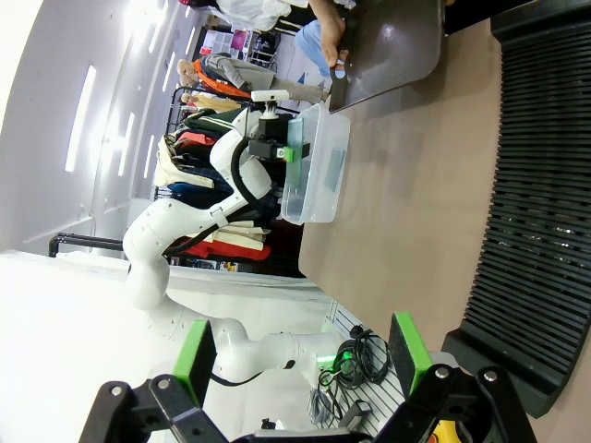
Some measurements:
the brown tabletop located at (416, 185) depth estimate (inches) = 23
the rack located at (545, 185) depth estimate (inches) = 12
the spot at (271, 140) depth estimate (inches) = 27
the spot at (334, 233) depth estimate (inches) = 35
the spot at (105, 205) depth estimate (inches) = 115
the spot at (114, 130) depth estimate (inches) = 111
